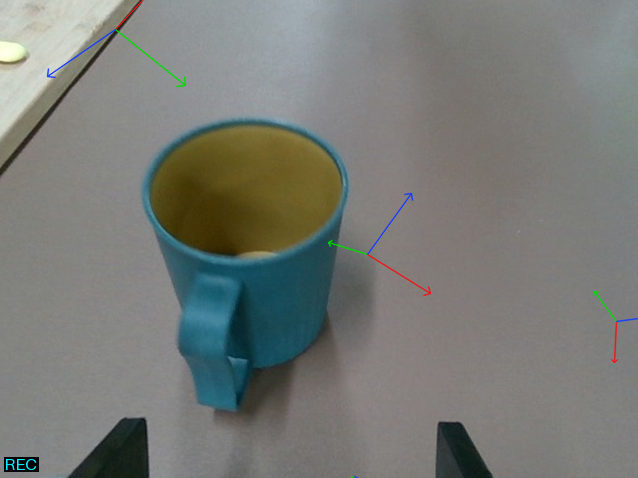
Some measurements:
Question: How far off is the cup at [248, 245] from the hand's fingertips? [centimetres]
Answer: around 13.2 centimeters

